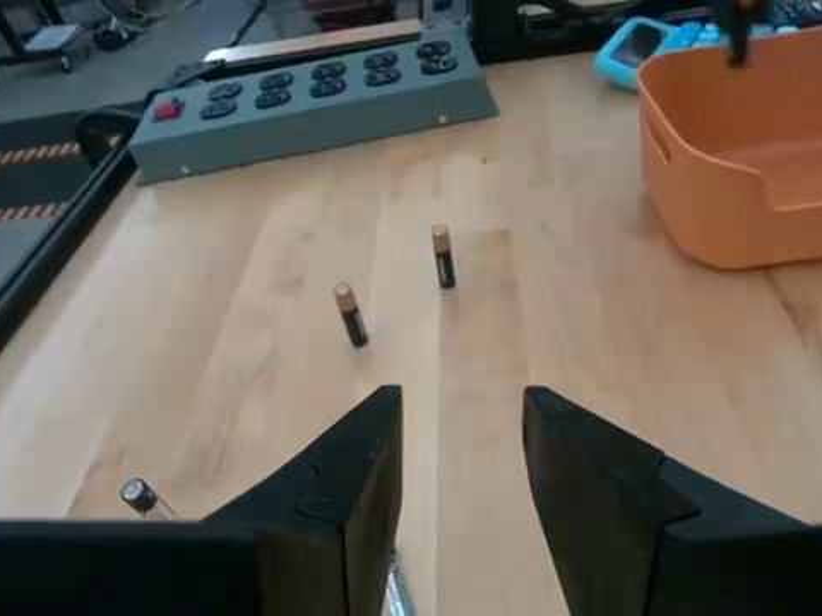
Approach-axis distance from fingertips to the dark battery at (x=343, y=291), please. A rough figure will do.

19cm

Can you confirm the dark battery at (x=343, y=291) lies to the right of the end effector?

no

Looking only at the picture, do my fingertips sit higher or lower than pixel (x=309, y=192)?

lower

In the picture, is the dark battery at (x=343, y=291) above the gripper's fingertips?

yes

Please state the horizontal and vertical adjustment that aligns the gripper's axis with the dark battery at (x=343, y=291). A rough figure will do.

left by 5cm and down by 4cm

